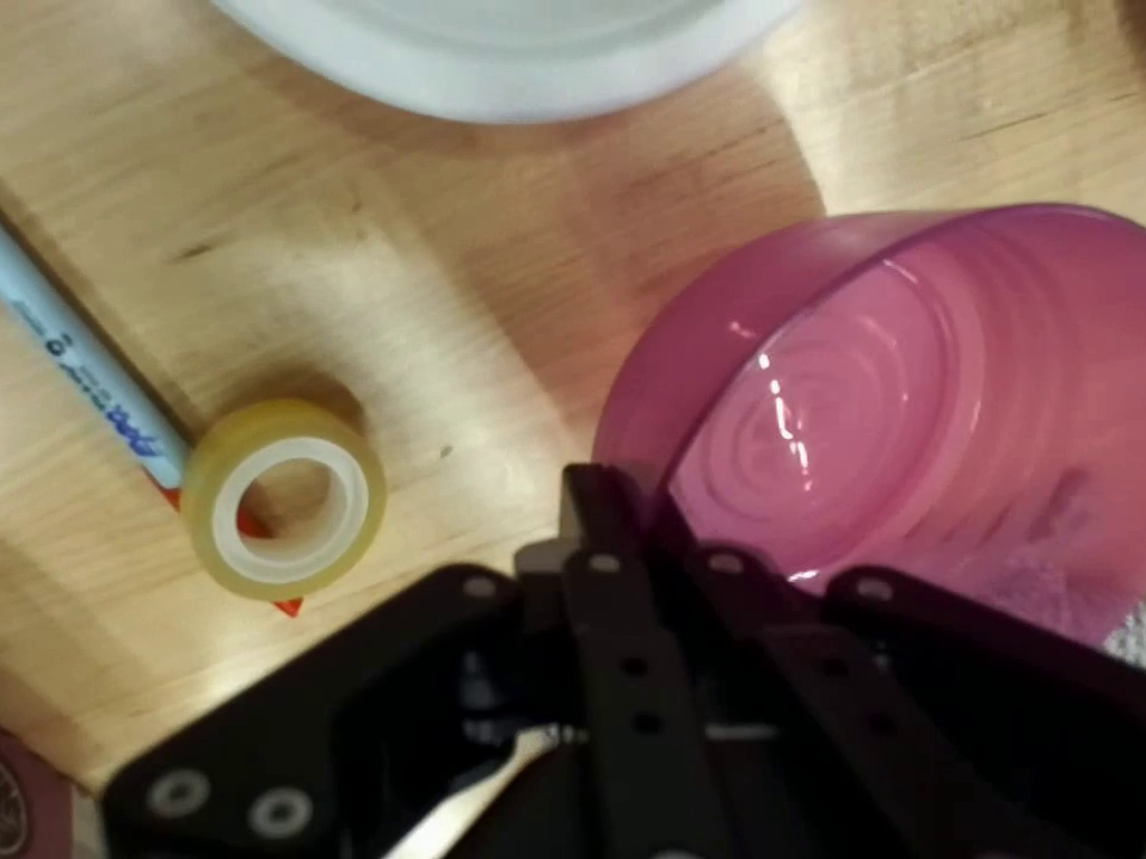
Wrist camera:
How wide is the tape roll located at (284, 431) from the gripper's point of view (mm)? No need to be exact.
44

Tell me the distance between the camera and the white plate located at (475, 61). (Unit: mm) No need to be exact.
151

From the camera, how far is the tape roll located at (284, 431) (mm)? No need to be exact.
192

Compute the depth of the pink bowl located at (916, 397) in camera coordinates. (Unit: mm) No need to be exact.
199

